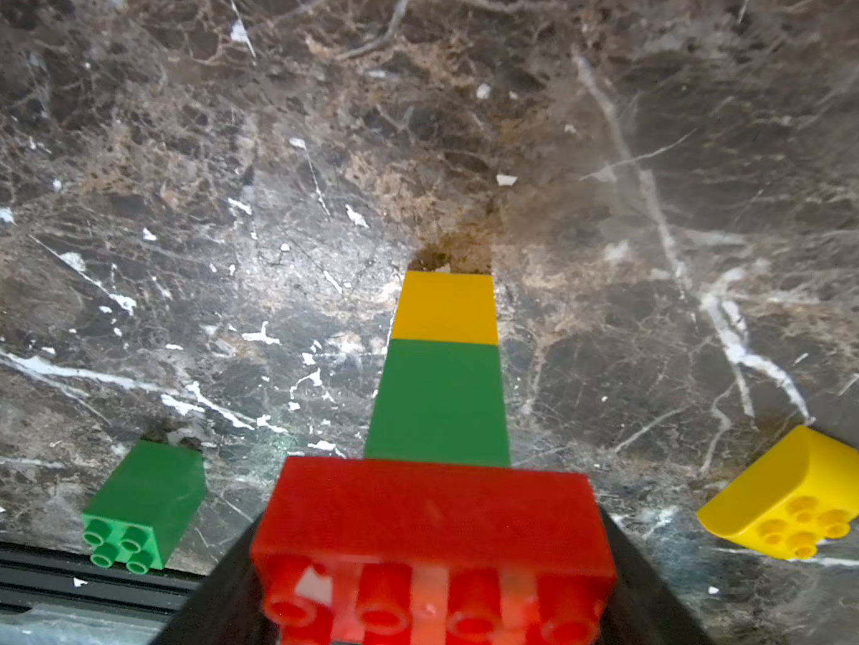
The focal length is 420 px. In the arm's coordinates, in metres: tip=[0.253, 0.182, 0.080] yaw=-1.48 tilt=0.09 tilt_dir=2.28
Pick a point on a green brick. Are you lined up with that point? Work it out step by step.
Green brick: pixel (439, 420)
Spot straight below the gripper: (434, 530)
Offset right in the image ≈ 0.001 m
Offset up in the image ≈ 0.017 m
Image right, in the arm's axes = (cos(yaw), sin(yaw)) = (cos(-1.48), sin(-1.48)) = (0.091, -0.996)
Image up, in the arm's axes = (-sin(yaw), cos(yaw)) = (0.996, 0.091)
Move = offset right · image right + offset up · image up = 0.001 · (0.091, -0.996) + 0.017 · (0.996, 0.091) = (0.017, 0.001) m
Goal = tip + move = (0.253, 0.182) + (0.017, 0.001) = (0.270, 0.183) m
Length of the move = √(0.017² + 0.001²) = 0.017 m
Lined up (within 0.02 m)? 0.017 < 0.02, so yes
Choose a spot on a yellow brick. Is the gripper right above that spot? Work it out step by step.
Yellow brick: pixel (447, 303)
Spot straight below the gripper: (434, 530)
Offset right in the image ≈ 0.000 m
Offset up in the image ≈ 0.020 m
Image right, in the arm's axes = (cos(yaw), sin(yaw)) = (cos(-1.48), sin(-1.48)) = (0.091, -0.996)
Image up, in the arm's axes = (-sin(yaw), cos(yaw)) = (0.996, 0.091)
Move = offset right · image right + offset up · image up = 0.000 · (0.091, -0.996) + 0.020 · (0.996, 0.091) = (0.020, 0.002) m
Goal = tip + move = (0.253, 0.182) + (0.020, 0.002) = (0.273, 0.184) m
Length of the move = √(0.020² + 0.002²) = 0.02010 m
Lined up (within 0.02 m)? 0.02010 ≥ 0.02, so no
